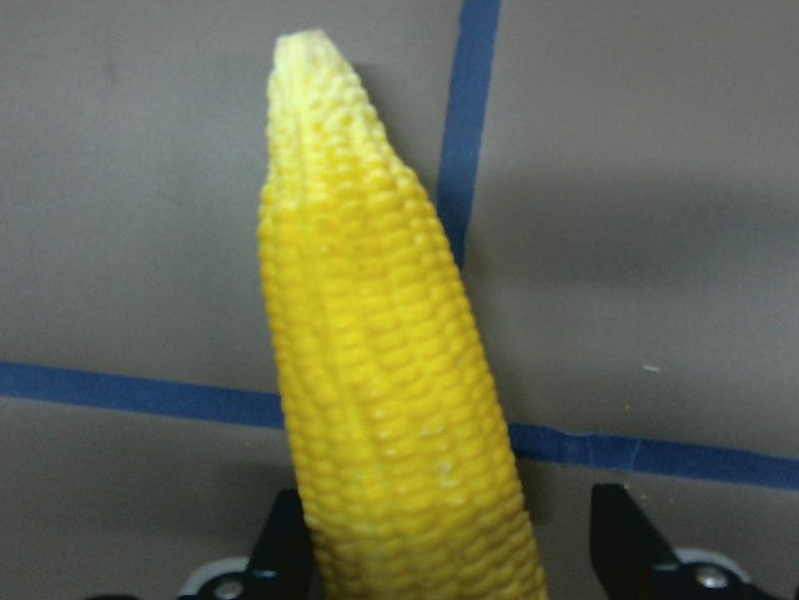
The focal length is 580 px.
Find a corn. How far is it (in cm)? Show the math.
Pixel: (388, 376)
Edges: (275, 354), (468, 304)
Span in pixels = √((468 - 275)² + (354 - 304)²) = 199 px
Physical span ≈ 4.2 cm
Distance from the camera = focal length · physical span / span in pixels = 580 · 4.2 / 199 = 12.2 cm
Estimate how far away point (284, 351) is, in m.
0.118
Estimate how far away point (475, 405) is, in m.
0.118
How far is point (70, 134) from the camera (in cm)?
14.9
